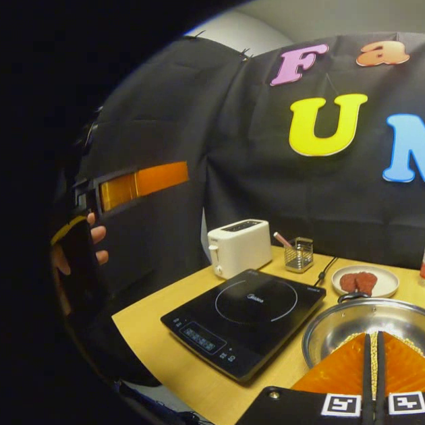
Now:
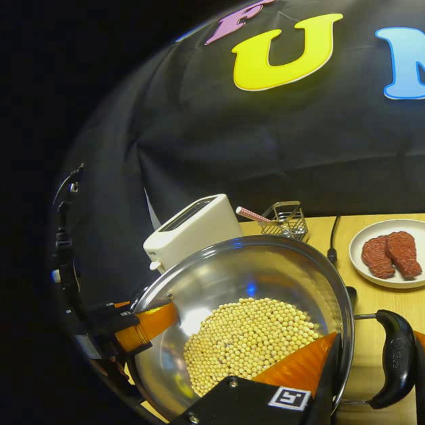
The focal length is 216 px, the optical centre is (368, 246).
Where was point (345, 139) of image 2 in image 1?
[352, 206]
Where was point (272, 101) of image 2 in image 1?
[311, 164]
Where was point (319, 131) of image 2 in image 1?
[337, 197]
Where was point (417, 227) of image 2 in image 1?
[381, 272]
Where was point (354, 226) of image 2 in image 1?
[343, 264]
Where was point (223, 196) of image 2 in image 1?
[266, 223]
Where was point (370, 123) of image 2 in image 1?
[370, 198]
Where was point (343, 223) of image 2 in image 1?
[337, 262]
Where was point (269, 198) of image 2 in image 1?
[294, 234]
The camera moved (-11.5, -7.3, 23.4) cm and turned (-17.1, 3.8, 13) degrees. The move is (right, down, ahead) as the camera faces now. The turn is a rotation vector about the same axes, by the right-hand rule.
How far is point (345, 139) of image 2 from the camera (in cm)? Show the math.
In image 1: (352, 206)
Lens distortion: too large to triangulate
Depth ≈ 46.3 cm
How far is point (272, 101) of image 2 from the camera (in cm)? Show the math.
In image 1: (311, 164)
Lens distortion: too large to triangulate
Depth ≈ 38.3 cm
